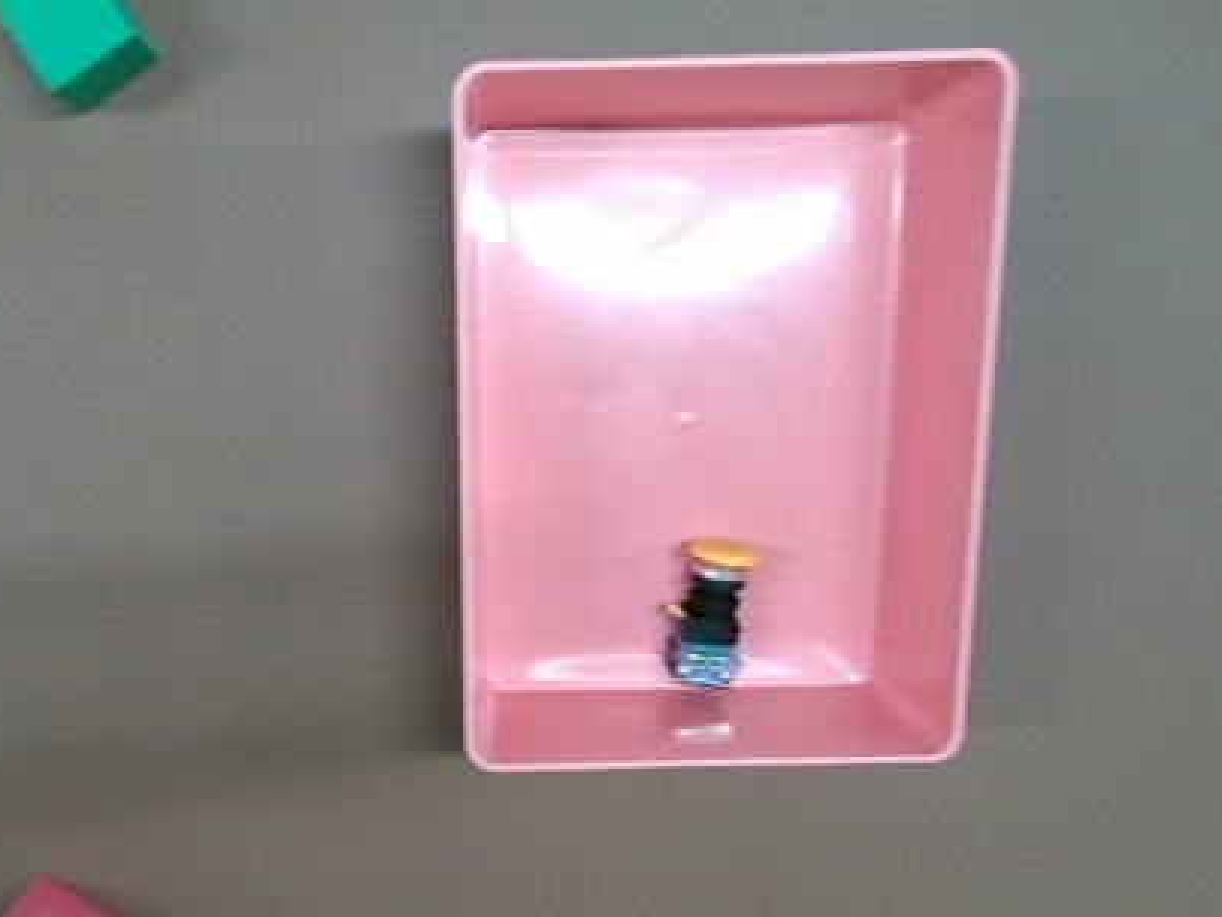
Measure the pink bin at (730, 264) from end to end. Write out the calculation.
True span ≈ 32.3 cm
Edge pixels: (733, 59), (746, 764)
Apparent span = √((746 − 733)² + (764 − 59)²) = 705 px
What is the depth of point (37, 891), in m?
0.687
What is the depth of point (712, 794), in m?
0.681
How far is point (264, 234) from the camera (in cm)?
60.8
